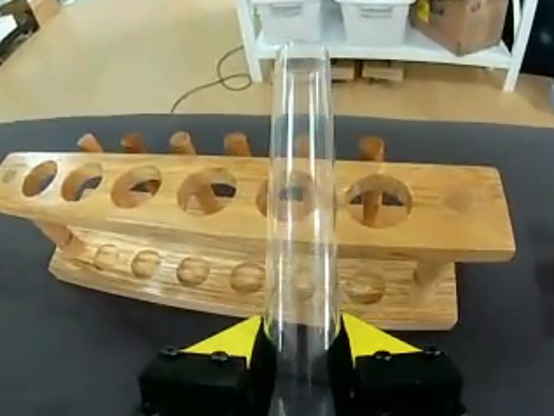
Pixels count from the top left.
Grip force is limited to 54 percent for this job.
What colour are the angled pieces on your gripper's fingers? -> Bright yellow
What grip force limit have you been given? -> 54 percent
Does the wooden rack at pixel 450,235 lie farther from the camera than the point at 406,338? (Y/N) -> N
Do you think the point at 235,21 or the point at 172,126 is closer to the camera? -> the point at 172,126
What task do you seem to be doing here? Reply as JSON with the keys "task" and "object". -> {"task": "handling a tube at a rack, likely placing it in or taking it out", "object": "clear test tube"}
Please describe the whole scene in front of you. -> A clear tube is held upright in the view between black and yellow gripper fingers, in front of a wooden rack with round holes and a row of pegs. The rack sits on a dark surface. Behind it are a light floor with a cable on it and a white shelf holding pale bins and a cardboard box.
